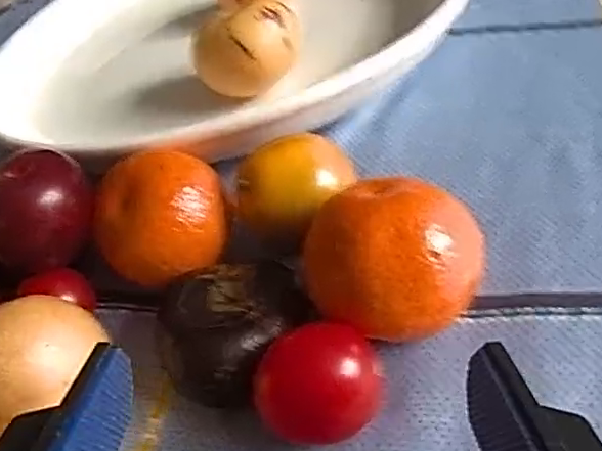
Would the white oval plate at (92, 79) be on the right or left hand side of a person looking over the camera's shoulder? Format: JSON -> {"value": "left"}
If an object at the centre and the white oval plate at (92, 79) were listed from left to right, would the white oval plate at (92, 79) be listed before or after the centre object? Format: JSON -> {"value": "before"}
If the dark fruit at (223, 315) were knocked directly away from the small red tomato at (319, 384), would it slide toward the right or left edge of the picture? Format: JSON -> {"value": "left"}
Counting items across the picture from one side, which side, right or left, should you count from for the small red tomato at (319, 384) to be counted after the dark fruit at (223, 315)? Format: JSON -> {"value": "left"}
